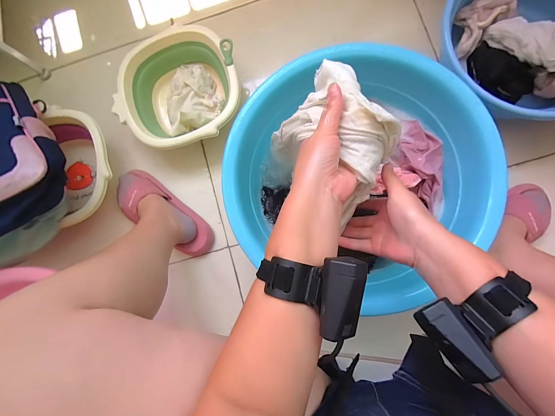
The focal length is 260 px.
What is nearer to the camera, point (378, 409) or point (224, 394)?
point (224, 394)

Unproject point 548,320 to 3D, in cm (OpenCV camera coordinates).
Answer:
(23.0, 9.6, 22.3)

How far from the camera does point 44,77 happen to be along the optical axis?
679mm

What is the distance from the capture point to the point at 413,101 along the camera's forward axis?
489 millimetres

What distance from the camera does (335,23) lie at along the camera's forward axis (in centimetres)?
65.0

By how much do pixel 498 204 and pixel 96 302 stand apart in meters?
0.561

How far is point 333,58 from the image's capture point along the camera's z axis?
46.3cm

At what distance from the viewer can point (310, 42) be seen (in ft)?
2.177

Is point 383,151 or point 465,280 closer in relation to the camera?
point 465,280

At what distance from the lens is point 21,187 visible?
16.64 inches

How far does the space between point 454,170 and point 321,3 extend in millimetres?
518

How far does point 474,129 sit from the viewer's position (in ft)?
1.423

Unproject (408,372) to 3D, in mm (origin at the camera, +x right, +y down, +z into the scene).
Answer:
(168, 211, 337)

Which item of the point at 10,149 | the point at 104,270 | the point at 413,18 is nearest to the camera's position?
the point at 104,270

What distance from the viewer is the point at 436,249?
278mm

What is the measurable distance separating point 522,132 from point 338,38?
0.460 metres

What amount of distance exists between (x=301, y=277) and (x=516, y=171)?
617 millimetres

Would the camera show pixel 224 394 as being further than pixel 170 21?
No

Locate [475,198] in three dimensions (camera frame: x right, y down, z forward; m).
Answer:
(0.331, -0.015, 0.440)

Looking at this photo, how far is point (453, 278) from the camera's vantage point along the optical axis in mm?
265

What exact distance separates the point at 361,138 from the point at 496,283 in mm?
191

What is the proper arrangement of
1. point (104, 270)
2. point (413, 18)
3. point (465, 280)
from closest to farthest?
point (465, 280) → point (104, 270) → point (413, 18)

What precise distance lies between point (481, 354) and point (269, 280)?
195 millimetres
